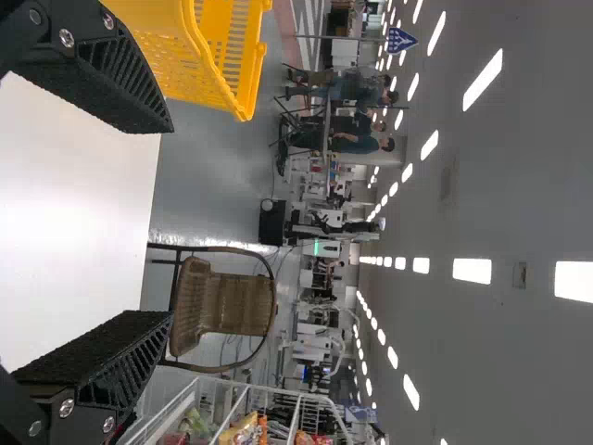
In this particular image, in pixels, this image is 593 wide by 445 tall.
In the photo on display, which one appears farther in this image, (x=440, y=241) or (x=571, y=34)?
(x=440, y=241)

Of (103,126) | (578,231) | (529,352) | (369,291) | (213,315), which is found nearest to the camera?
(103,126)

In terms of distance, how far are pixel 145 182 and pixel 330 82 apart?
510.0 cm

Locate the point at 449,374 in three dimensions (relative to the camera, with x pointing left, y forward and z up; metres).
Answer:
(-1.978, 4.808, -2.044)

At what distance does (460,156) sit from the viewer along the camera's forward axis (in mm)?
5105

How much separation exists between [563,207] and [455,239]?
7.414 feet

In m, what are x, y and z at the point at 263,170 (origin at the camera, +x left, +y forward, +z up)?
(0.469, 4.653, 0.639)

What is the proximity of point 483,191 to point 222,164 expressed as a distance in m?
3.026

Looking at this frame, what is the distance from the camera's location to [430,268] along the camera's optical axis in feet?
19.560

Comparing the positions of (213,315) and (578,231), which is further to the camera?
(578,231)

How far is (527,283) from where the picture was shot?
3199mm

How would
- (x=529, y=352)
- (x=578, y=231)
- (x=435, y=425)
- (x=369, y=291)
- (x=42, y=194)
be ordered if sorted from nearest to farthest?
1. (x=42, y=194)
2. (x=578, y=231)
3. (x=529, y=352)
4. (x=435, y=425)
5. (x=369, y=291)

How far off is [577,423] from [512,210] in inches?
72.97

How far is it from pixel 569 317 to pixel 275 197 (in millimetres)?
3905

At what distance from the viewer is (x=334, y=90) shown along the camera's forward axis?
5332 millimetres

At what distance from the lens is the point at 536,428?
2.894 metres

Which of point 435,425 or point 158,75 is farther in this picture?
point 435,425

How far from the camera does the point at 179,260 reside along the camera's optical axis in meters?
1.619

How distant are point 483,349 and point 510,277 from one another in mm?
969

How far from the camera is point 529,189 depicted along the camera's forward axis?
129.85 inches

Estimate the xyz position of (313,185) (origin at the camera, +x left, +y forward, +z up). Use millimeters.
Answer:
(-273, 7671, 723)

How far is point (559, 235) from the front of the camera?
2.820 metres

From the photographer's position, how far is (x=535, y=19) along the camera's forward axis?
345.8 centimetres
